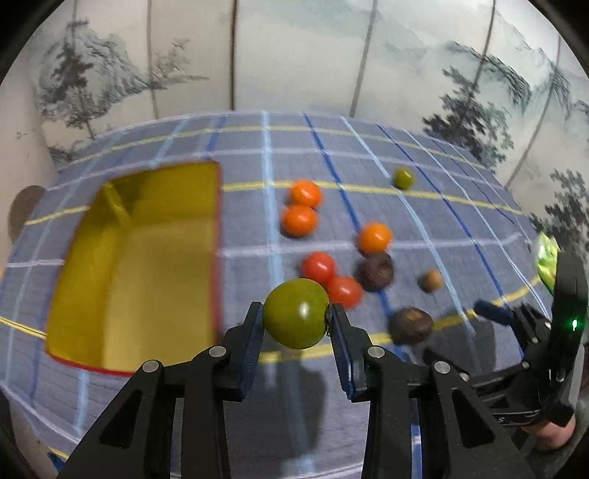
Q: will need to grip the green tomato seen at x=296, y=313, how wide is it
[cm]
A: 3.2 centimeters.
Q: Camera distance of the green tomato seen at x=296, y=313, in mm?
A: 104 millimeters.
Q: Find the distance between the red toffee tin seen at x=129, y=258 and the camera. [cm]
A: 20.8 centimeters.
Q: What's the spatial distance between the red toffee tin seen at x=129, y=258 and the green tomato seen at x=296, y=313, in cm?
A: 21.7 centimeters.
